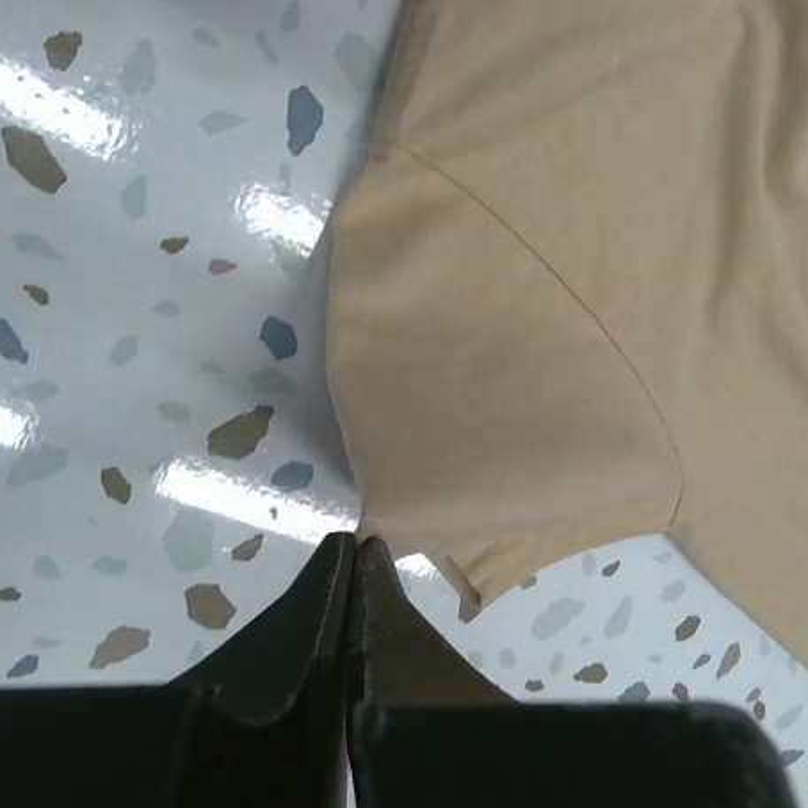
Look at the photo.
**Question:** Tell me whether the tan shirt at pixel <641, 267> needs to go down or up in the image to reach the tan sleeve at pixel <511, 449>.
**Answer:** down

**Question:** Horizontally in the photo, is the path from the tan shirt at pixel <641, 267> to the tan sleeve at pixel <511, 449> to the right or to the left?
**Answer:** left

**Question:** Is the tan sleeve at pixel <511, 449> small enough across to fit between gripper fingers set to 6 cm?
**Answer:** no

